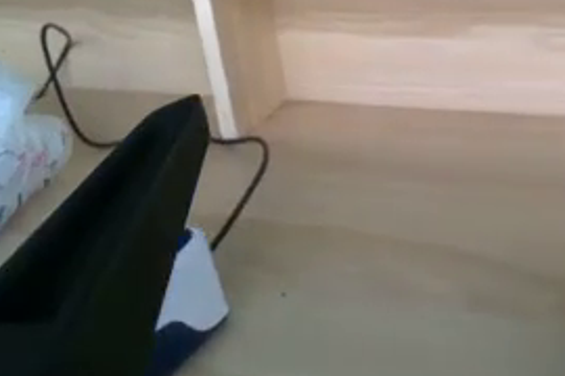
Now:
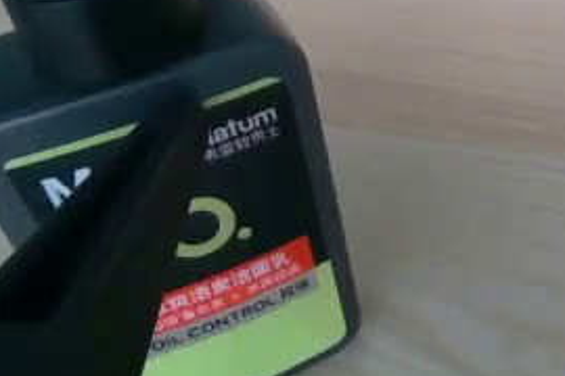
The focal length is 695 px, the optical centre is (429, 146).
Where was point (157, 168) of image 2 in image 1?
on the gripper
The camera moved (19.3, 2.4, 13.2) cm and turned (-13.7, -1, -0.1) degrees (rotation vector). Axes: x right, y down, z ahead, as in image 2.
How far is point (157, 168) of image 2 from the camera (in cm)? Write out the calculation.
Same point in image 1: it moves with the camera, so can't triangulate
Depth ≈ 10.4 cm
